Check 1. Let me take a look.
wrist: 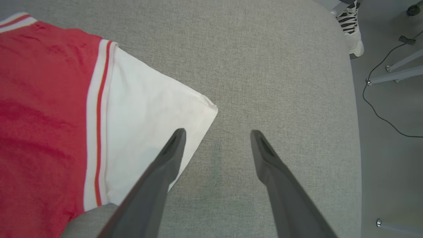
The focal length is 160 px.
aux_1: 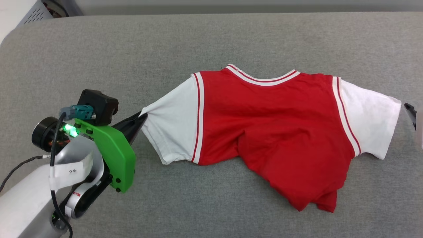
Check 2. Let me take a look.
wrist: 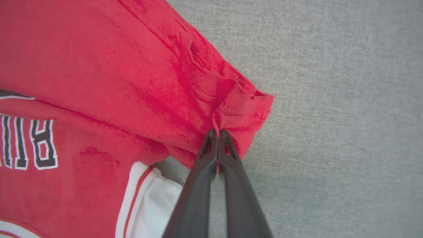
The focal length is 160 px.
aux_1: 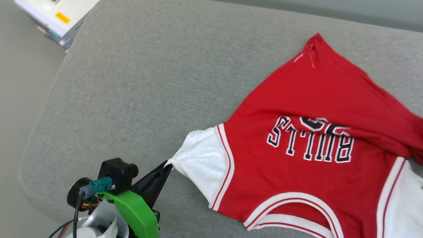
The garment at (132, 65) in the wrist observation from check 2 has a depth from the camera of 108 mm.
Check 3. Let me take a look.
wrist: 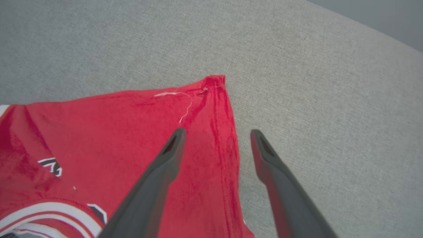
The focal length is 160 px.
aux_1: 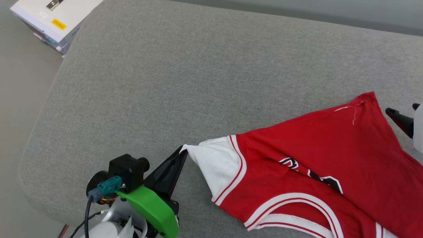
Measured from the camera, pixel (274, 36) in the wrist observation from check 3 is 200 mm away.
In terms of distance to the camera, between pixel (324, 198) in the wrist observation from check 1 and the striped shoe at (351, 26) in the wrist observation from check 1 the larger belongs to the striped shoe at (351, 26) in the wrist observation from check 1.
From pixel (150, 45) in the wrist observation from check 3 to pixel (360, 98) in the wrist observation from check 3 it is 263 mm.
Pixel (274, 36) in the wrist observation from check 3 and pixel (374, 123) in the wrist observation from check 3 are 160 mm apart.
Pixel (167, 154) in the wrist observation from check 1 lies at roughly 85 mm from the camera.
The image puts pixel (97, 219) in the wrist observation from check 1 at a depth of 142 mm.
